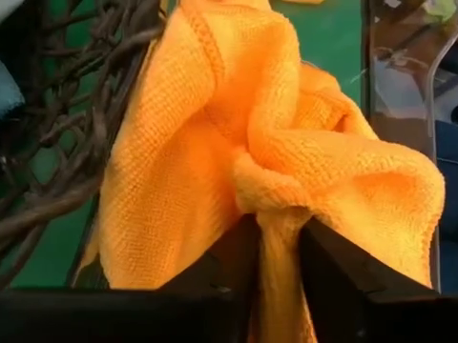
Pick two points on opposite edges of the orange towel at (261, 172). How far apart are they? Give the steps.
Actual size ≈ 11.3 cm
Edges: (124, 119), (430, 238)
Apparent size = √((430 - 124)² + (238 - 119)²) = 328 px
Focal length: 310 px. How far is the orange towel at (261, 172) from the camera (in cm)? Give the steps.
Distance = focal length · actual size / apparent size = 310 · 11.3 / 328 = 10.7 cm
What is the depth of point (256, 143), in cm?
9.9
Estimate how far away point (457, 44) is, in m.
0.931
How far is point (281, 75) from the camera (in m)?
0.105
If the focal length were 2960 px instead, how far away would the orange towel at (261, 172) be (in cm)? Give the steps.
Distance = focal length · actual size / apparent size = 2960 · 11.3 / 328 = 102.0 cm
